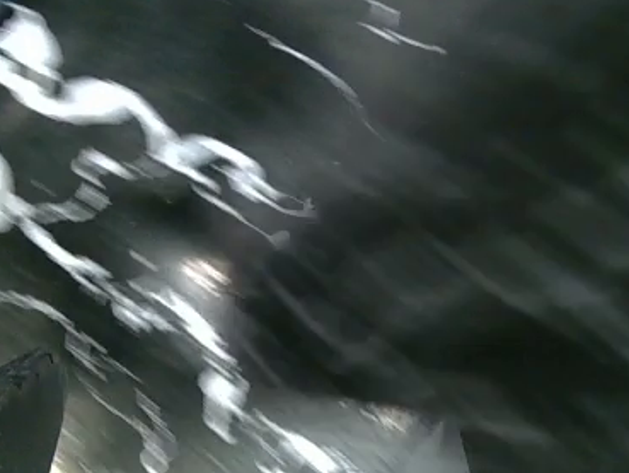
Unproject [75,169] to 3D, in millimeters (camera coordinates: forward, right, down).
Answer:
(214, -78, -22)

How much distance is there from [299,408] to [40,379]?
0.122m

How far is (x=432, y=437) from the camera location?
0.246 m

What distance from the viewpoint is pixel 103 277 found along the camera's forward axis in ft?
0.708

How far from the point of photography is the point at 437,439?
247mm

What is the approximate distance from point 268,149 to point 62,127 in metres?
0.068

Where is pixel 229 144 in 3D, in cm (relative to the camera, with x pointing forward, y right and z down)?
(22.7, -2.9, -3.1)

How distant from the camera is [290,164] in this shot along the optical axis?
23.2 centimetres

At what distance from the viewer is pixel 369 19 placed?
240 millimetres

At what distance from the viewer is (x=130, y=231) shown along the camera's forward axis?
21.8cm

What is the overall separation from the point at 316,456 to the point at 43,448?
0.410 ft

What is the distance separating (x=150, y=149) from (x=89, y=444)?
10.1 cm

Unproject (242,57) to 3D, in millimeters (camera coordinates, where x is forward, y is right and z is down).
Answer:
(228, -25, -60)

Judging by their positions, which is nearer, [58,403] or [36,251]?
[58,403]

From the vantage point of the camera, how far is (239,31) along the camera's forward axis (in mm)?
228

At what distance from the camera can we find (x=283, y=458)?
0.231m

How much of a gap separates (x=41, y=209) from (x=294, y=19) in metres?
0.106

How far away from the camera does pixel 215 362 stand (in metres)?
0.225

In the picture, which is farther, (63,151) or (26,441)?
(63,151)

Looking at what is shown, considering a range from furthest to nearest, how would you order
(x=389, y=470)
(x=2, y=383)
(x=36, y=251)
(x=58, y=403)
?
(x=389, y=470), (x=36, y=251), (x=58, y=403), (x=2, y=383)

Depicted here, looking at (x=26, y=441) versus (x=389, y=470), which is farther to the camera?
(x=389, y=470)

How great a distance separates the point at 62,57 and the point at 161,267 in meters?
0.075

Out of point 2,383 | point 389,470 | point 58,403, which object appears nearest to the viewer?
point 2,383
